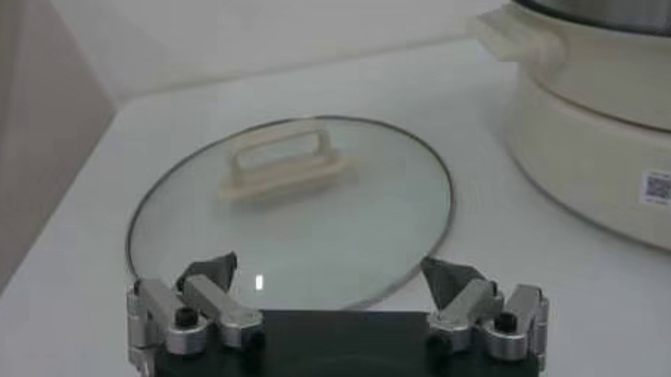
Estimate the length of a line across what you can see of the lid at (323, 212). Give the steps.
Real span ≈ 28.0 cm
Edge pixels: (136, 212), (452, 212)
Span in the image = 452 - 136 = 316 px
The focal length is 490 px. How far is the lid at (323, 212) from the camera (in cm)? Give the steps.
Distance = focal length · real span / span in the image = 490 · 28.0 / 316 = 43.4 cm
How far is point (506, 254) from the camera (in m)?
0.34
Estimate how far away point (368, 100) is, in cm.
56.1
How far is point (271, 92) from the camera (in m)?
0.62
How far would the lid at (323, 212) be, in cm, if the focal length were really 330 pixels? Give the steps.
Distance = focal length · real span / span in the image = 330 · 28.0 / 316 = 29.2 cm
